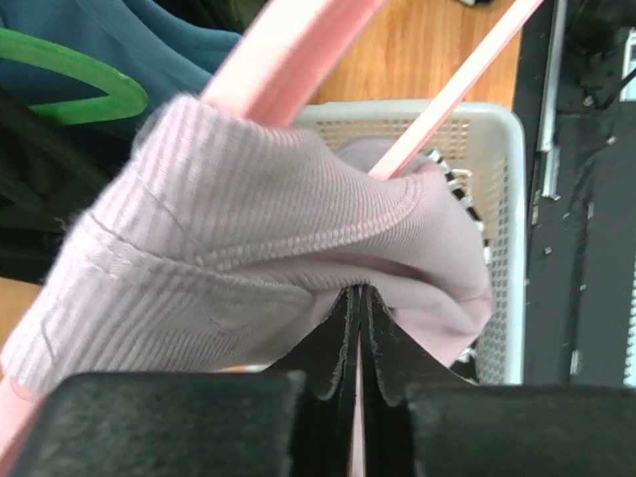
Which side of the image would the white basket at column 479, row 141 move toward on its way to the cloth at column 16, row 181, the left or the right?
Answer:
left
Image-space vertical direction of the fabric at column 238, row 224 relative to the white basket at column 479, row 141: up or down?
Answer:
down
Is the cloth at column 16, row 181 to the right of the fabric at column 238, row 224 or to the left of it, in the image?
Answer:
left
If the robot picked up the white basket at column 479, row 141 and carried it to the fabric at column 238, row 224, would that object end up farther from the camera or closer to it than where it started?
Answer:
closer
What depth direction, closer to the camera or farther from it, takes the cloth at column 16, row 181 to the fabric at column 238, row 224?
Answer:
closer
